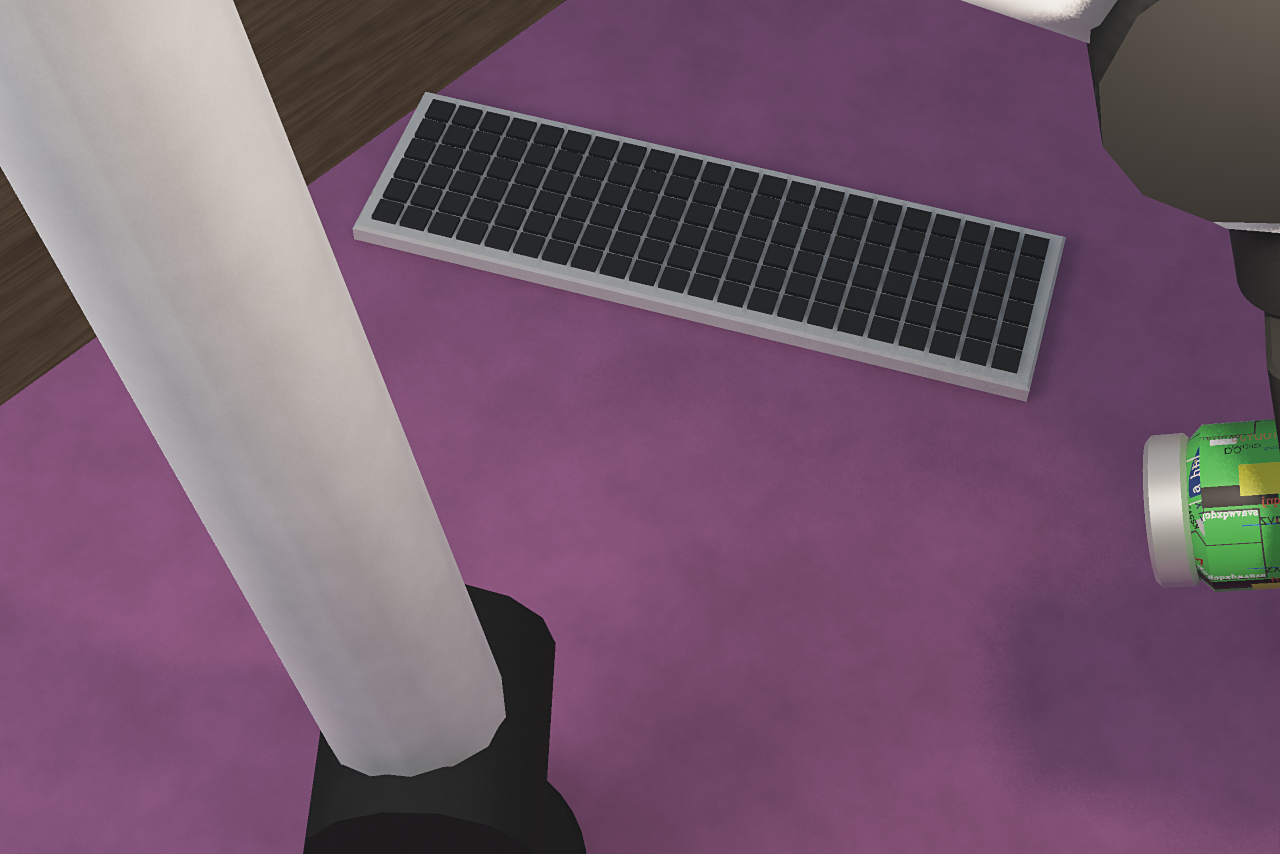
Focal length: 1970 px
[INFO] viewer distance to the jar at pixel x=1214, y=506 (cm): 68.2
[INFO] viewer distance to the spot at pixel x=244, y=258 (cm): 57.0
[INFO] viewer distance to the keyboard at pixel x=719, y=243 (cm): 124.0
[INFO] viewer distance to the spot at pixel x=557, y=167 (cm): 127.8
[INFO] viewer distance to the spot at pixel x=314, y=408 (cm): 62.8
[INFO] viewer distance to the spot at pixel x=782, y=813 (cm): 102.6
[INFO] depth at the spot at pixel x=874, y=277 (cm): 122.4
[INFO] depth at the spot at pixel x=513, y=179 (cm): 127.5
